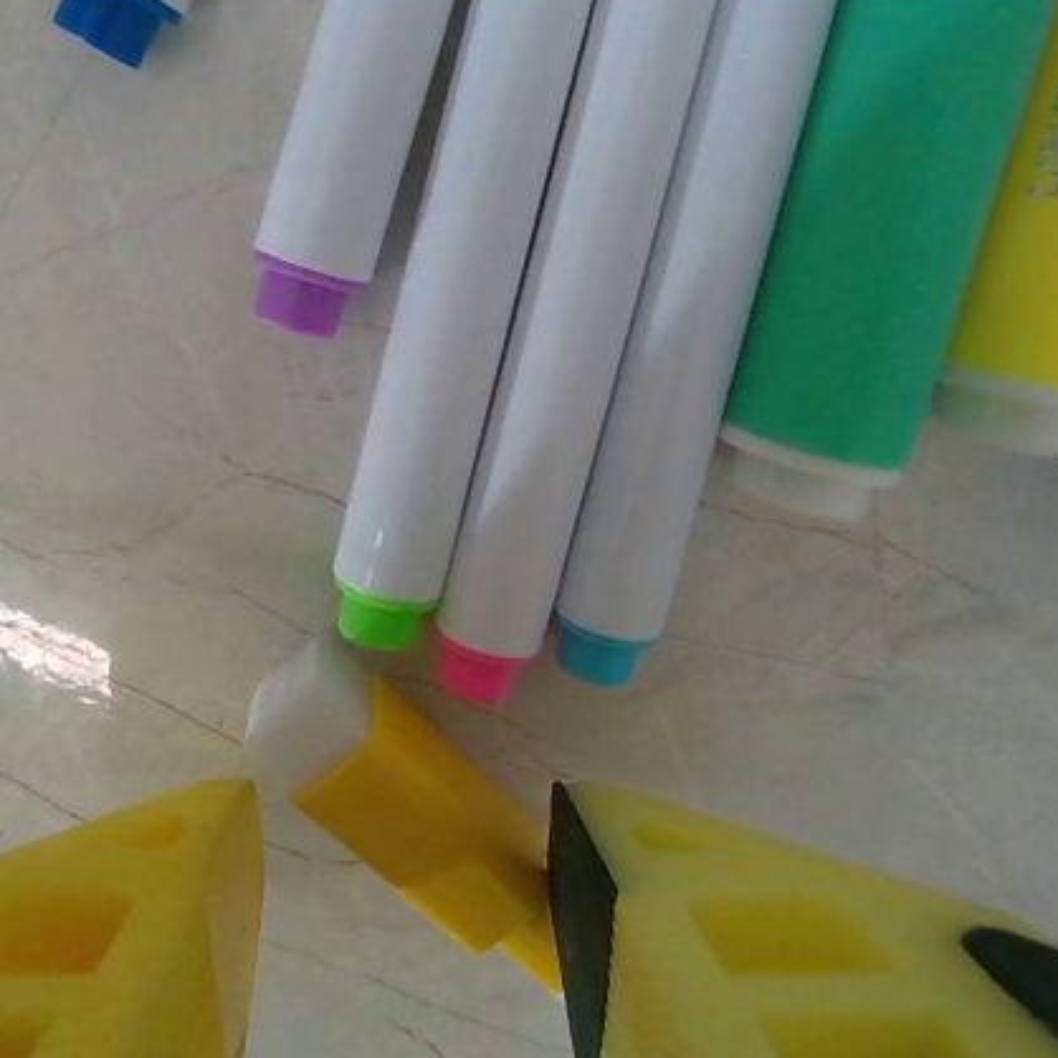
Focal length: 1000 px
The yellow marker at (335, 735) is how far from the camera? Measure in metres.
0.09 metres.
